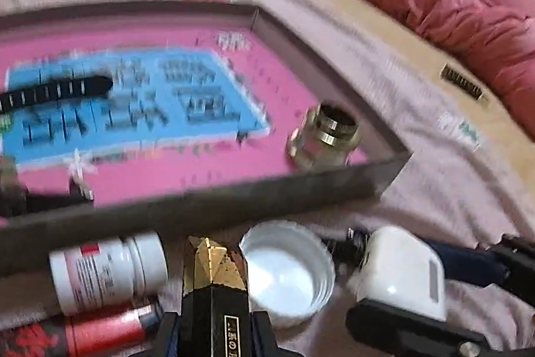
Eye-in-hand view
Can the hand, opened 5.3 cm, get around the small white bottle at pixel (102, 273)? Yes
